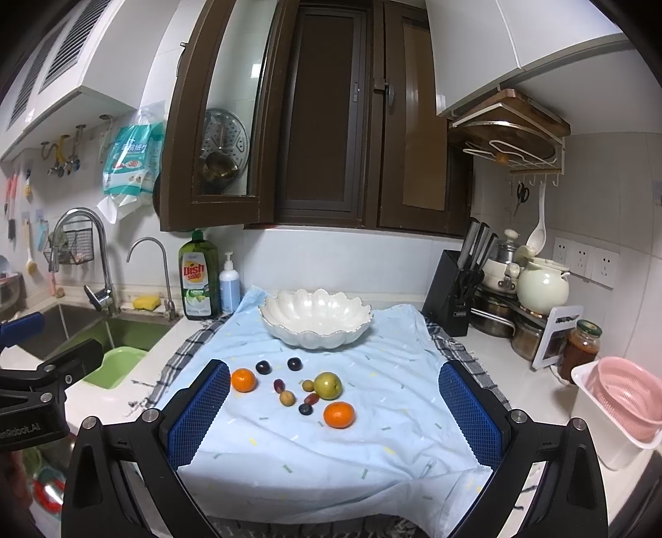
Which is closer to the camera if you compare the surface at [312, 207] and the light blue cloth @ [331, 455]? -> That would be the light blue cloth @ [331, 455].
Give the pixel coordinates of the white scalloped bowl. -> [316, 317]
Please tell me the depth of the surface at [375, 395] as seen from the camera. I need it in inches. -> I'd say 16.8 inches.
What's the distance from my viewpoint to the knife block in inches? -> The knife block sits about 24.8 inches away.
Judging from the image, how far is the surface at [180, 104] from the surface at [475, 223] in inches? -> 28.4 inches
